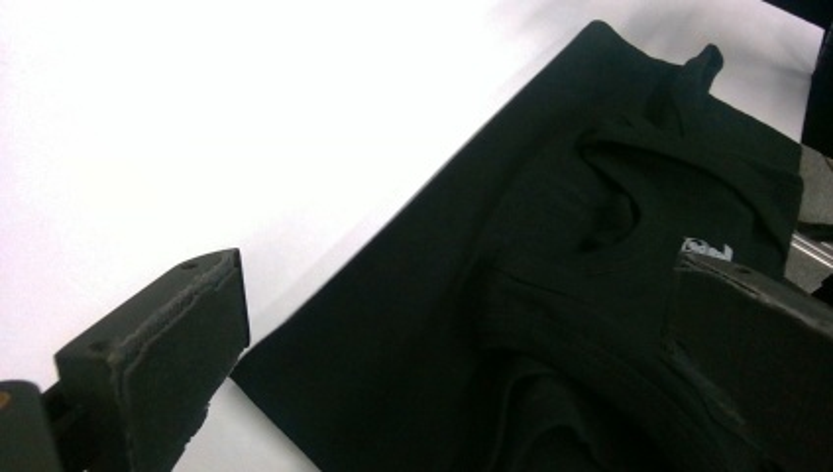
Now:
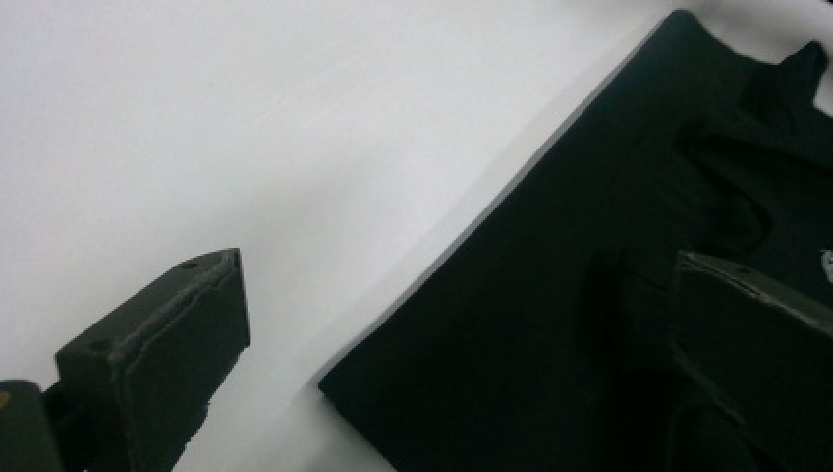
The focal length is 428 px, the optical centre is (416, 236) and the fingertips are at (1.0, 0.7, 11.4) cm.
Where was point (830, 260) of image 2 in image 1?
[685, 247]
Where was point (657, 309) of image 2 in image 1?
[511, 298]
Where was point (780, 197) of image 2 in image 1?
[656, 193]
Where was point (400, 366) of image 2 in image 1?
[297, 355]
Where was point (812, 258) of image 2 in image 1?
[671, 246]
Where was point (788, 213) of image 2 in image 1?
[659, 207]
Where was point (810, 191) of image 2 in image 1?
[685, 185]
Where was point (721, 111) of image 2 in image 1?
[615, 117]
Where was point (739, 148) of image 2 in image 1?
[627, 149]
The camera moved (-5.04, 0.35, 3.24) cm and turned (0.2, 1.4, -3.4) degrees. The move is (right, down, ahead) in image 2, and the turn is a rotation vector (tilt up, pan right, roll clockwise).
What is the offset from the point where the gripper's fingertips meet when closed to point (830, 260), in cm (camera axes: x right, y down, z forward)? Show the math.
Match in image 1: (685, 247)
Lens distortion: small
With the camera's turn undone = (685, 247) rotated by (-0.2, -1.4, 3.4) degrees = (670, 264)
Shift in x = 670 − 830 = -160 px
Pixels from centre = 670 − 416 = 254 px
Depth = (focal length × move right − pixels from centre × move ahead) ÷ shift = (428 × (-5.04) − 254 × 3.24) ÷ (-160) = (-2157.12 − 822.96) ÷ (-160) = -2980.08 ÷ (-160) = 18.6 cm
Right of the camera = (x − centre x) × depth ÷ focal length = (830 − 416) × 18.6 ÷ 428 = 18.0 cm
Down from the camera = (y − centre y) × depth ÷ focal length = (260 − 236) × 18.6 ÷ 428 = 1.0 cm
From the fingertips = (right, down, depth) − fingertips = (18.0, 1.0, 18.6) − (1.0, 0.7, 11.4) = (17.0, 0.3, 7.2) cm
If I closed now, would that point be between the fingertips? no
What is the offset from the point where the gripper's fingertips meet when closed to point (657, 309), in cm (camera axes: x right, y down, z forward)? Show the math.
Match in image 1: (511, 298)
Lens distortion: small
With the camera's turn undone = (511, 298) rotated by (-0.2, -1.4, 3.4) degrees = (496, 304)
Shift in x = 496 − 657 = -161 px
Pixels from centre = 496 − 416 = 80 px
Depth = (focal length × move right − pixels from centre × move ahead) ÷ shift = (428 × (-5.04) − 80 × 3.24) ÷ (-161) = (-2157.12 − 259.2) ÷ (-161) = -2416.32 ÷ (-161) = 15.0 cm
Right of the camera = (x − centre x) × depth ÷ focal length = (657 − 416) × 15.0 ÷ 428 = 8.4 cm
Down from the camera = (y − centre y) × depth ÷ focal length = (309 − 236) × 15.0 ÷ 428 = 2.6 cm
From the fingertips = (right, down, depth) − fingertips = (8.4, 2.6, 15.0) − (1.0, 0.7, 11.4) = (7.4, 1.9, 3.6) cm
If I closed now, would that point be between the fingertips? no
